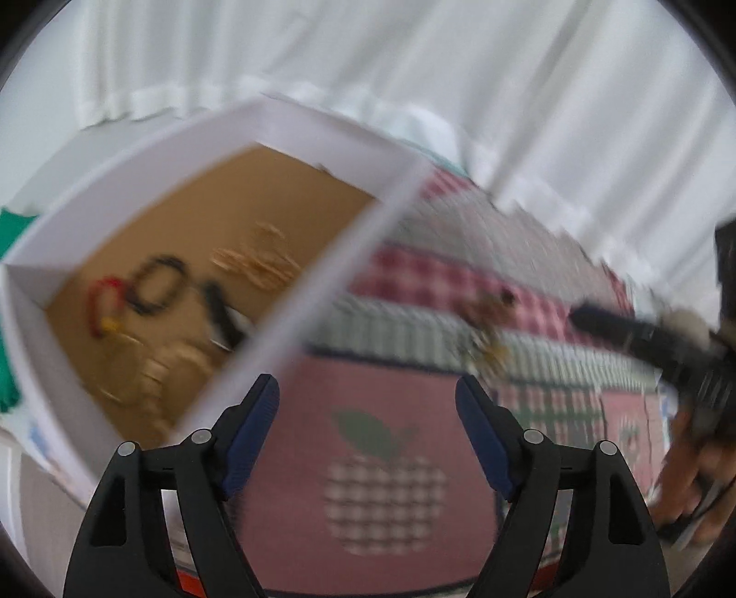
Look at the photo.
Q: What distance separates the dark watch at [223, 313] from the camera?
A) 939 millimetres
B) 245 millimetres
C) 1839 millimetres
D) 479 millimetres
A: B
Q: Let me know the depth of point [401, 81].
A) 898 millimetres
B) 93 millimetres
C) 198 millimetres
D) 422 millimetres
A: D
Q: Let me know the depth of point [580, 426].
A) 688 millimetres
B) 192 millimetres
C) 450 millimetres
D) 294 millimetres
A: D
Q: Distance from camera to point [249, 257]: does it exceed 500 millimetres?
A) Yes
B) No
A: B
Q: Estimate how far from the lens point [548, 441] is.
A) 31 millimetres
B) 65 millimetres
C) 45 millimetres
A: B
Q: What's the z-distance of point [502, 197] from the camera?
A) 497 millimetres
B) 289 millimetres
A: A
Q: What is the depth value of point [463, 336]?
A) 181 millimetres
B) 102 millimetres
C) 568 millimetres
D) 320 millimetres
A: D
